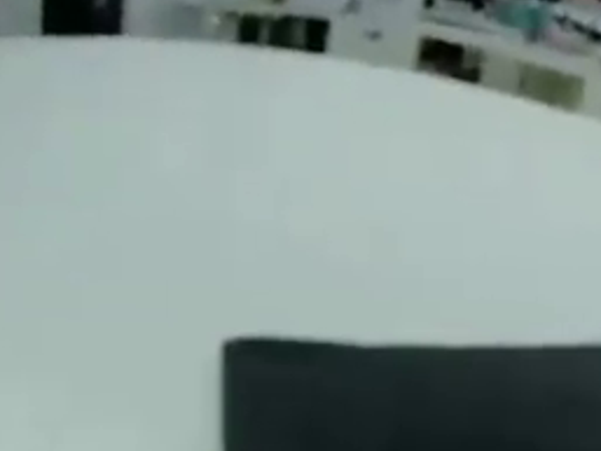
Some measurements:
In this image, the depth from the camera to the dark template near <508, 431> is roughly 173 mm.
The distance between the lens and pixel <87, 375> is 186 mm.
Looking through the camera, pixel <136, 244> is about 277 mm away.
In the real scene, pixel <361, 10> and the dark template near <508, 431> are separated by 2142 mm, point to point.
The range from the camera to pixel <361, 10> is 2042 mm.
